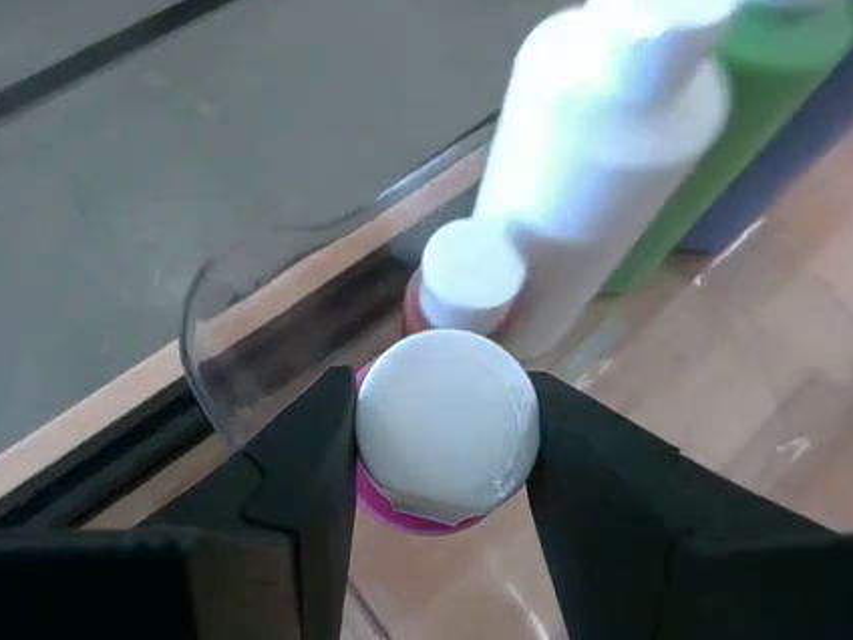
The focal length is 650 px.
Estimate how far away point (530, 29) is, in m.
1.480
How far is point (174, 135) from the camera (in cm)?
133.2
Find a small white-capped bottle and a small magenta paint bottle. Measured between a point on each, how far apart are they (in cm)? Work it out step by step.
Small white-capped bottle: pixel (467, 280), depth ≈ 16.7 cm
Small magenta paint bottle: pixel (441, 439), depth ≈ 9.1 cm
Gap across the image ≈ 2.6 cm
Depth gap = 16.7 - 9.1 = 7.6 cm
Distance = √(gap across the image² + depth gap²) = √(2.6² + 7.6²) = 8.0 cm
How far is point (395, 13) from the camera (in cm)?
149.0
